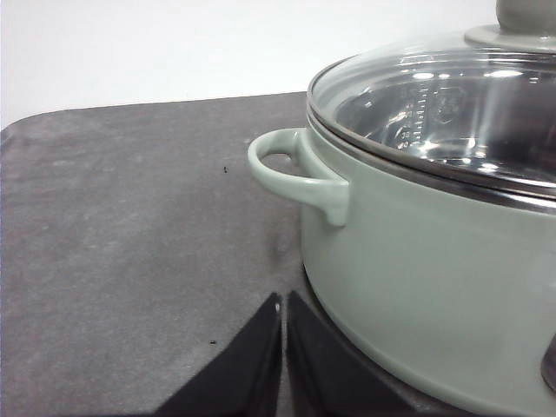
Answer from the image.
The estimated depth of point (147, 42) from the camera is 64.7 centimetres.
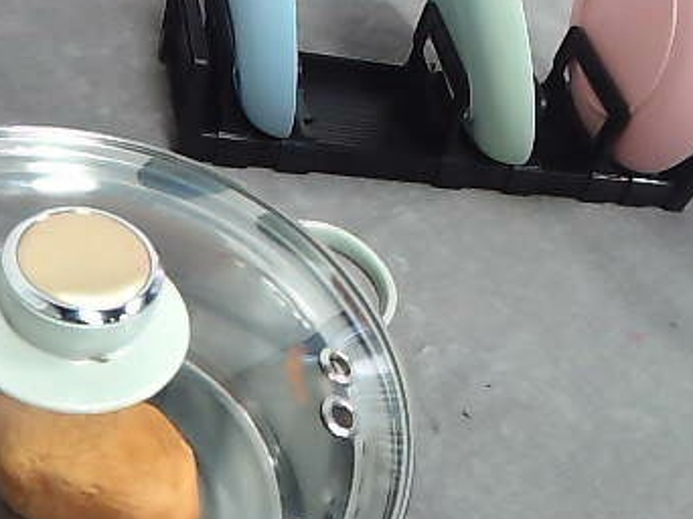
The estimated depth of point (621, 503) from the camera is 52.6 centimetres.
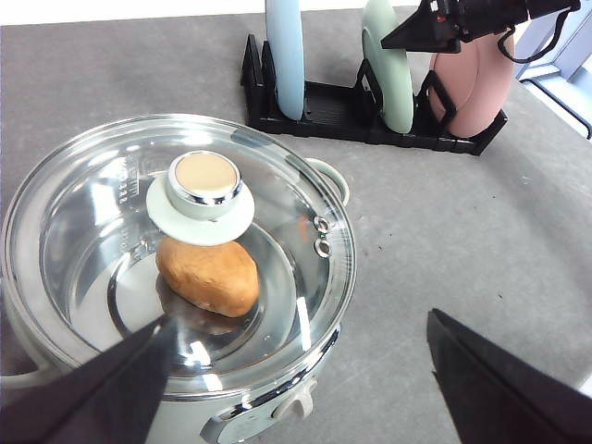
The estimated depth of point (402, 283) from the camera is 51.4 centimetres.
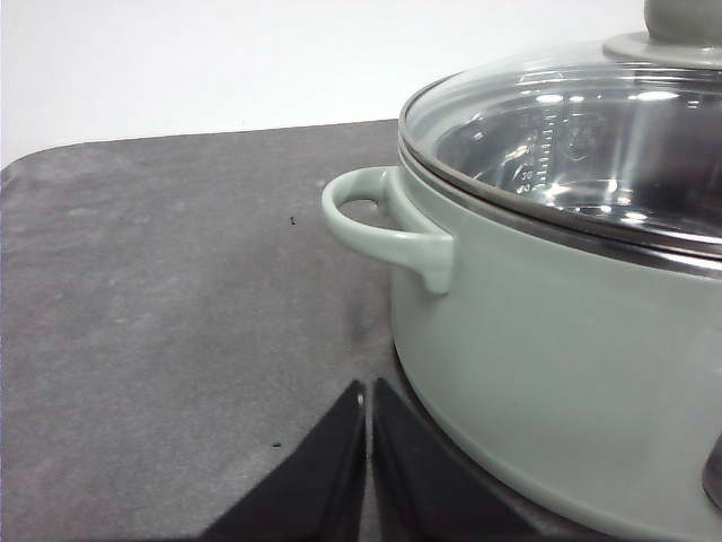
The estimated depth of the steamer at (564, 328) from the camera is 15.9 centimetres.
